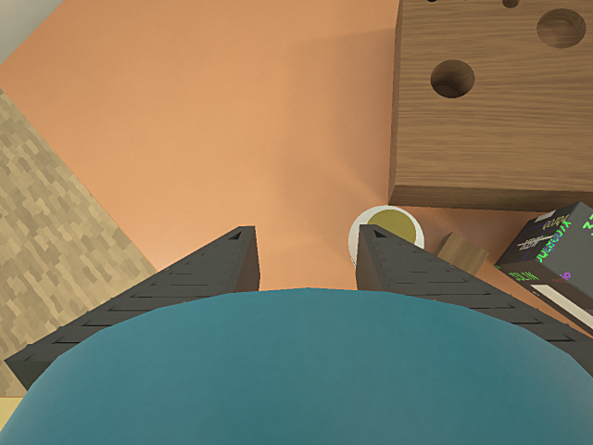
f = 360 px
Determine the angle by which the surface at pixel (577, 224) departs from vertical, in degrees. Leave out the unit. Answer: 90
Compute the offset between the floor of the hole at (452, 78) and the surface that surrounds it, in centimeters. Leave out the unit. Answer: 4
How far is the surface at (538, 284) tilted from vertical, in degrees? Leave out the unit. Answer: 0
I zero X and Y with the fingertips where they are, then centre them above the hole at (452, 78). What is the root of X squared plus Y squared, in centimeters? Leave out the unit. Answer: 18
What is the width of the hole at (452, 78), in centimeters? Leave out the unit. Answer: 3
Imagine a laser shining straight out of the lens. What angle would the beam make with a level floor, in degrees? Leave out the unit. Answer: 76
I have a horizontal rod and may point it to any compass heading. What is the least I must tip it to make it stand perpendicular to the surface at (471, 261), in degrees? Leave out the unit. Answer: 90
